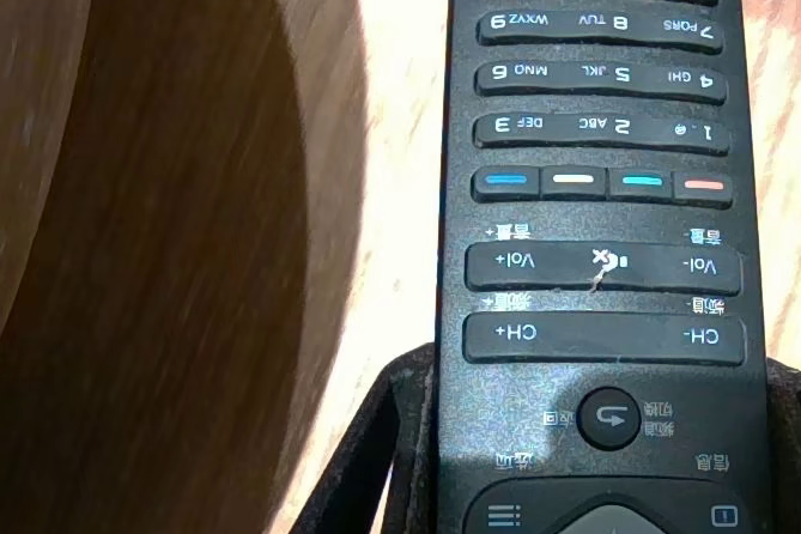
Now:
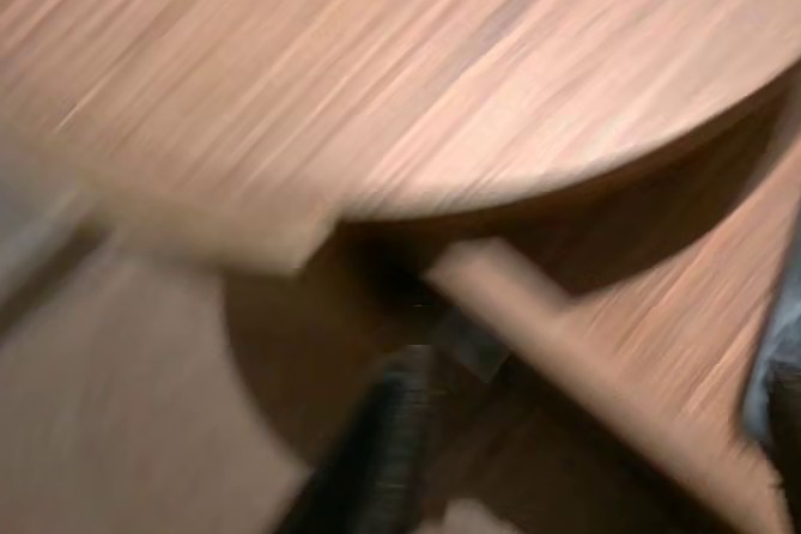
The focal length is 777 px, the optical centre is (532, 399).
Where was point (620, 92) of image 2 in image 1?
out of view
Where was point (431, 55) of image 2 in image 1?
out of view
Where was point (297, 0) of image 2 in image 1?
out of view
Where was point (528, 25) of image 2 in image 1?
out of view
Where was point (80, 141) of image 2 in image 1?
out of view
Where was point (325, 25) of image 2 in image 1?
out of view
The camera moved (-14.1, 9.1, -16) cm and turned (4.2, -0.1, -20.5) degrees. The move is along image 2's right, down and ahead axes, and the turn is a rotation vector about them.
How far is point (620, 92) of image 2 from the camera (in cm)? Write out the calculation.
Same point in image 1: out of view, so can't triangulate
Depth ≈ 24.2 cm
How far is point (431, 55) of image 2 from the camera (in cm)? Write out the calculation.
Same point in image 1: out of view, so can't triangulate
Depth ≈ 24.5 cm
